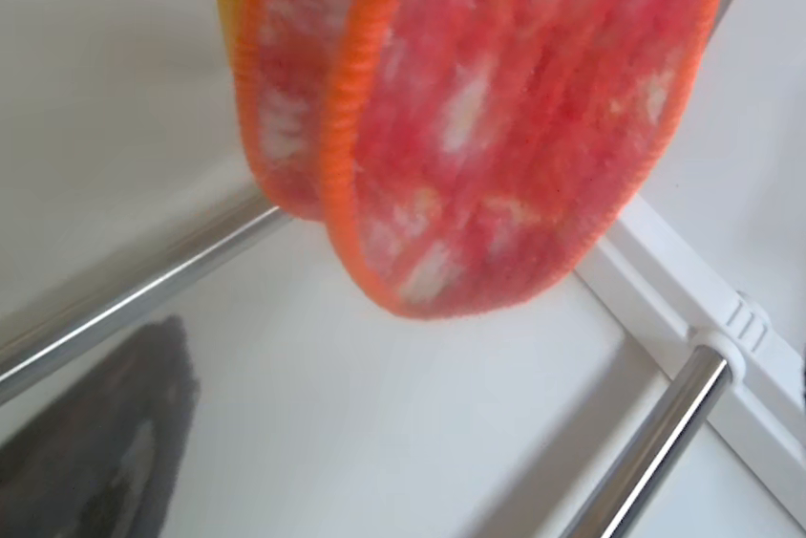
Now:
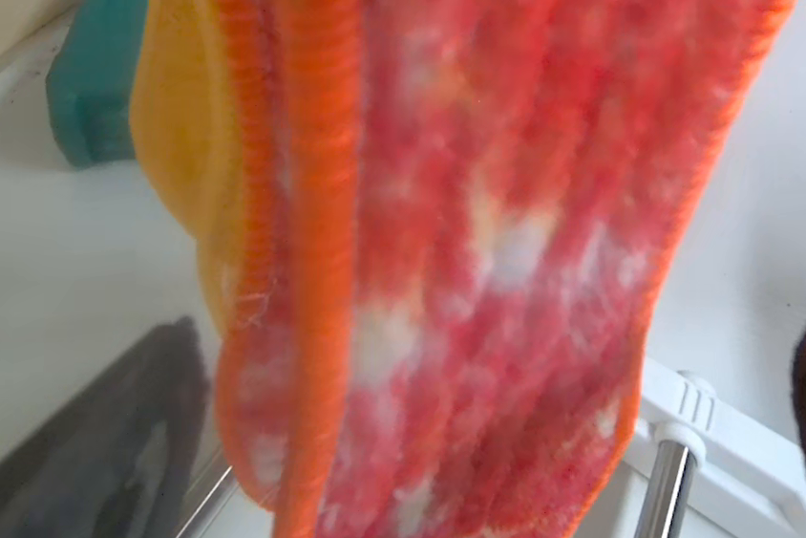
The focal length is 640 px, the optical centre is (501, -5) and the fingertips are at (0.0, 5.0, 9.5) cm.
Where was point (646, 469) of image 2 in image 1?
[673, 371]
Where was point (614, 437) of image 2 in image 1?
[658, 125]
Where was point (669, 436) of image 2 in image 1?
[709, 343]
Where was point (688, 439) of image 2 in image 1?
[728, 352]
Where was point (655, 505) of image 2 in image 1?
[677, 396]
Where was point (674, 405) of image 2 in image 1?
[723, 316]
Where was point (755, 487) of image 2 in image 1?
[790, 428]
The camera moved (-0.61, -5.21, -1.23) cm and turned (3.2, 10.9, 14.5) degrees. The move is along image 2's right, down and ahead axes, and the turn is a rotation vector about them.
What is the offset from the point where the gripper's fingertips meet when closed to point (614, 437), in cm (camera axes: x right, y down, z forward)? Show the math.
Same point in image 1: (658, 125)
Lens distortion: small
Without the rotation = (658, 125) rotated by (-3.2, -10.9, -14.5) degrees = (567, 130)
Disparity in y = 130 − 437 = -307 px
Pixels from centre = 130 − (-5) = 135 px
Depth = (focal length × move down − pixels from centre × move ahead) / disparity = (640 × (-5.21) − 135 × (-1.23)) / (-307) = (-3334.4 − (-166.05)) / (-307) = -3168.35 / (-307) = 10.3 cm
Right of the camera ≈ 1.8 cm
Down from the camera ≈ 6.7 cm
Offset = (right, down, depth) − fingertips = (1.8, 6.7, 10.3) − (0.0, 5.0, 9.5) = (1.8, 1.7, 0.8) cm
Between the fingers? maybe
